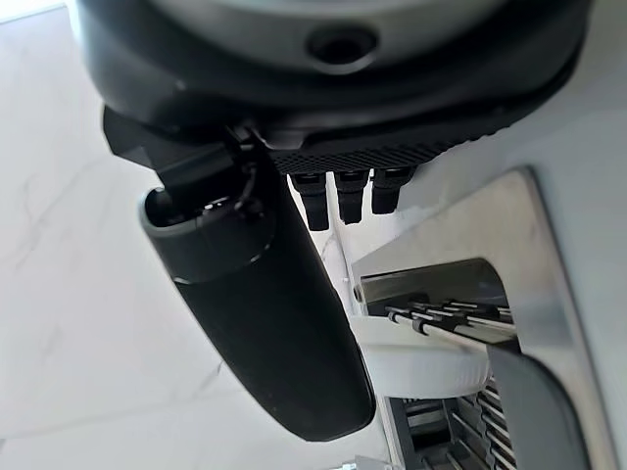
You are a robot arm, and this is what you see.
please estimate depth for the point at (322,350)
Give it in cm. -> about 7.1cm
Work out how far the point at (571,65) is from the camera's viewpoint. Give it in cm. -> about 7.0cm
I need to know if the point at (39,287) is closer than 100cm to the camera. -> yep
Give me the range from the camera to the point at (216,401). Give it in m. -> about 0.524m
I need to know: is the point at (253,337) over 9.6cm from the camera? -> nope
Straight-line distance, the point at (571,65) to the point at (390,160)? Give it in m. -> about 0.047m
